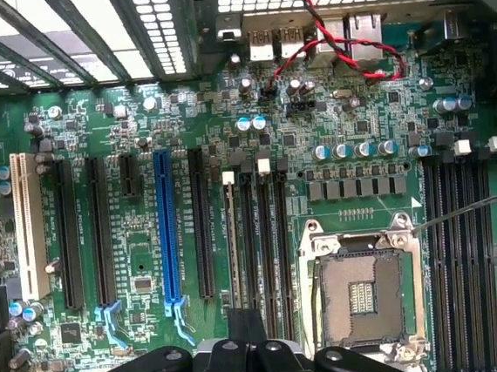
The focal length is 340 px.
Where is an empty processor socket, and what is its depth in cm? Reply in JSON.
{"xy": [366, 296], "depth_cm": 21.3}
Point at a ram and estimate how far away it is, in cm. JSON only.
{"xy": [231, 240], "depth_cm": 21.0}
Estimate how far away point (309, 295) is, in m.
0.212
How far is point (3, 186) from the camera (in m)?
0.203
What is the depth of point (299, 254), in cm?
20.9
